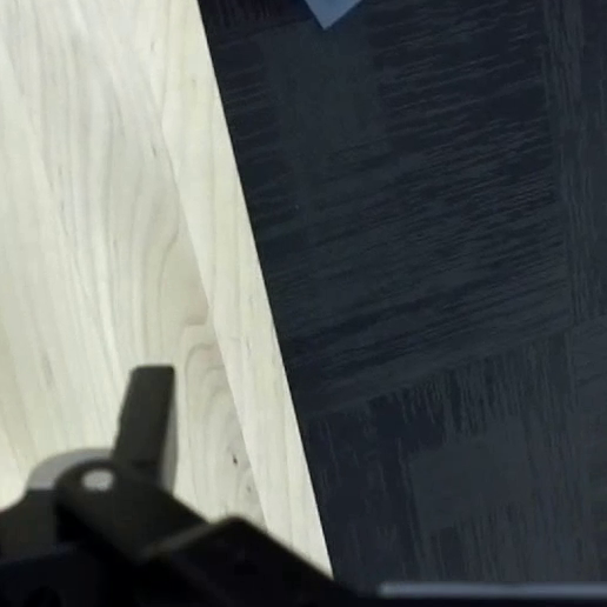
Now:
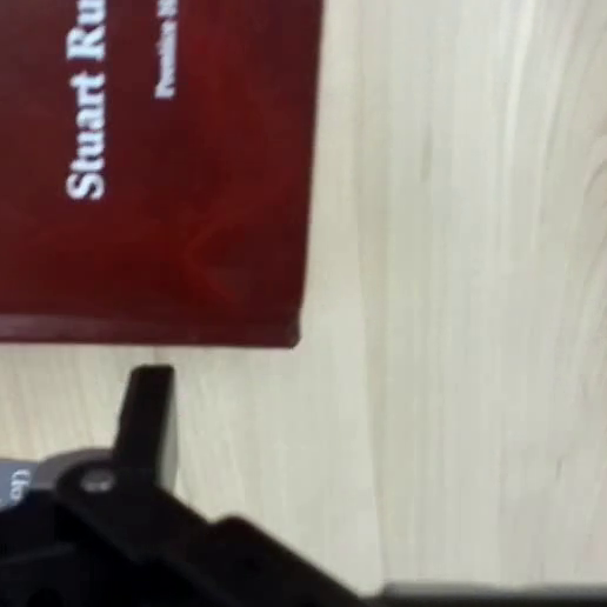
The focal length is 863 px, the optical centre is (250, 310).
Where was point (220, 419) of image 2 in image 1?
out of view
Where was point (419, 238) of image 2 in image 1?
[58, 428]
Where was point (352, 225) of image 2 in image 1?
[0, 430]
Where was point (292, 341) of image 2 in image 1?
out of view
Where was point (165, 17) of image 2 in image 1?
out of view
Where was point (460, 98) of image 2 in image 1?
[63, 324]
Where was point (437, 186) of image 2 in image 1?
[62, 389]
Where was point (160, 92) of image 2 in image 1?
out of view
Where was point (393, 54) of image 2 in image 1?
[0, 305]
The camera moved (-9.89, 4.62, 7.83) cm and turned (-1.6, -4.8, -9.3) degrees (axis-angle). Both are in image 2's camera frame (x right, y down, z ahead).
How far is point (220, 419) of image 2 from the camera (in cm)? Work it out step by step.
In image 1: out of view, so can't triangulate
Depth ≈ 25.8 cm
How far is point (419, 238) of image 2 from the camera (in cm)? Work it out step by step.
In image 1: (58, 428)
Lens distortion: small
Without the rotation = (58, 428) rotated by (1.6, 4.8, 9.3) degrees = (119, 376)
Parallax in x = 119 - 419 = -300 px
Pixels from centre = 119 - 250 = -131 px
Depth = (focal length · move right - pixels from centre · move ahead) / parallax = (863 · (-9.89) - (-131) · 7.83) / (-300) = (-8535.07 - (-1025.73)) / (-300) = -7509.34 / (-300) = 25.0 cm
